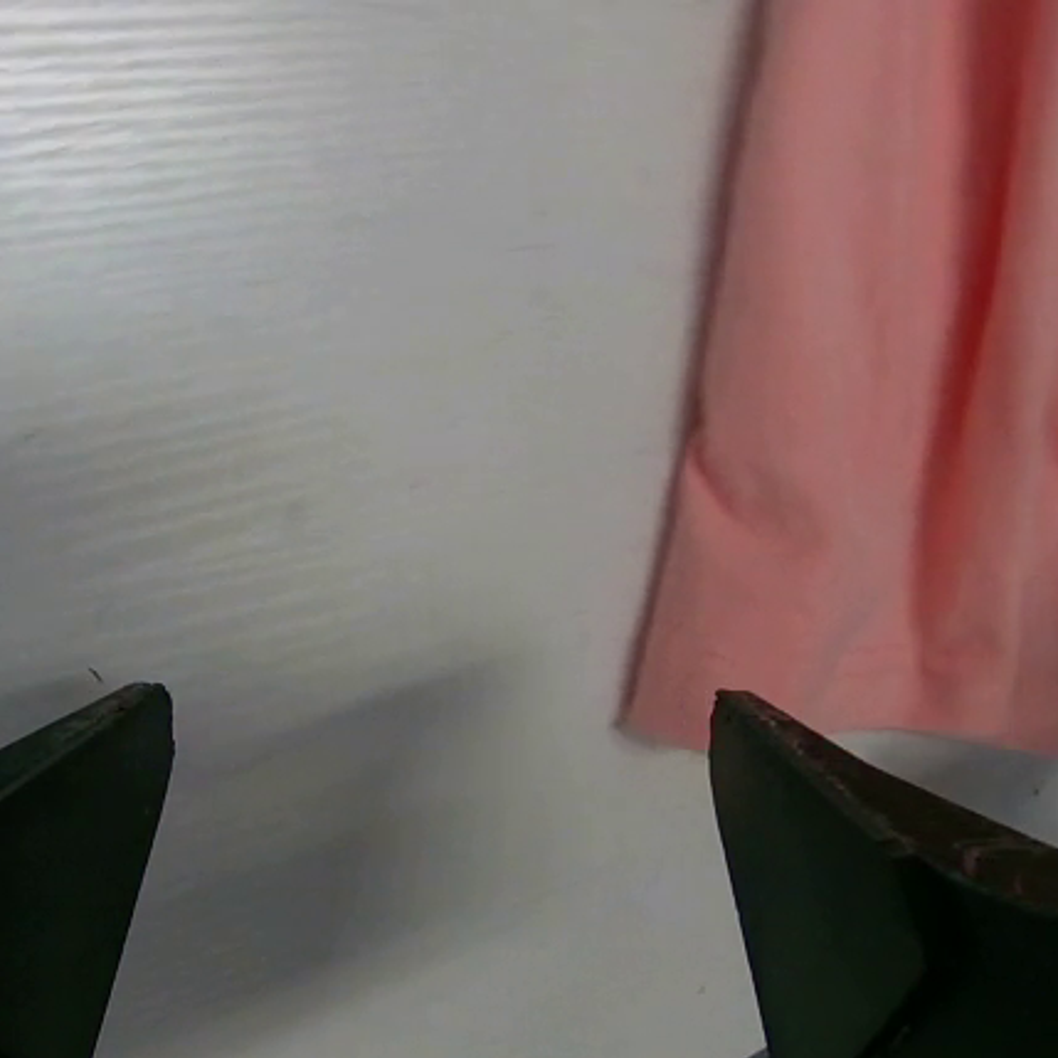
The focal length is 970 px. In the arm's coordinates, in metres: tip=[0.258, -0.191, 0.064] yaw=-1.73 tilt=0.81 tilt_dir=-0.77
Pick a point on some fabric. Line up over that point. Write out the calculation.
Fabric: at (967, 173)
Where the gripper would land: (307, 629)
Offset right in the image ~ 0.169 m
Offset up in the image ~ 0.096 m
Image right, in the arm's axes = (cos(yaw), sin(yaw)) = (cos(-1.73), sin(-1.73)) = (-0.159, -0.987)
Image up, in the arm's axes = (-sin(yaw), cos(yaw)) = (0.987, -0.159)
Move = offset right * image right + offset up * image up = 0.169 * (-0.159, -0.987) + 0.096 * (0.987, -0.159) = (0.068, -0.182) m
New position = tip + move = (0.258, -0.191) + (0.068, -0.182) = (0.326, -0.373) m
Length of the move = sqrt(0.068**2 + (-0.182)**2) = 0.194 m
Already lined up (within 0.02 m)? 0.194 >= 0.02, so no
